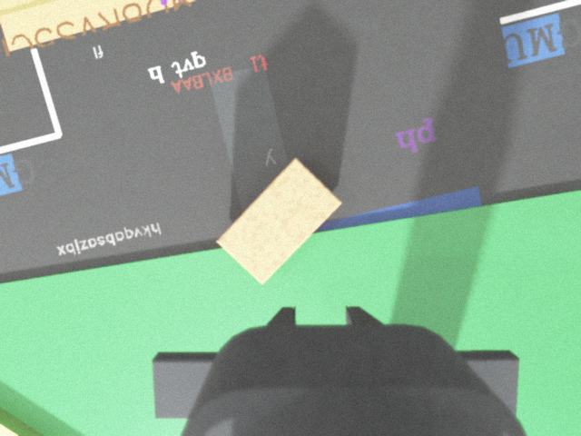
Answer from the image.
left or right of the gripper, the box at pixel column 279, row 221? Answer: Left
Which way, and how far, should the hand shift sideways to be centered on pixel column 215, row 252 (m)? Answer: 0.062 m to the left
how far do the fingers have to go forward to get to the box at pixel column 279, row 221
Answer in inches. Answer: 1.8 in
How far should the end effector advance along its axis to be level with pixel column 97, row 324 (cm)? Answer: 8.2 cm
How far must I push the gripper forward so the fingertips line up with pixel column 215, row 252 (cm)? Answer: 8.0 cm
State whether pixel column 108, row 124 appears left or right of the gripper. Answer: Left
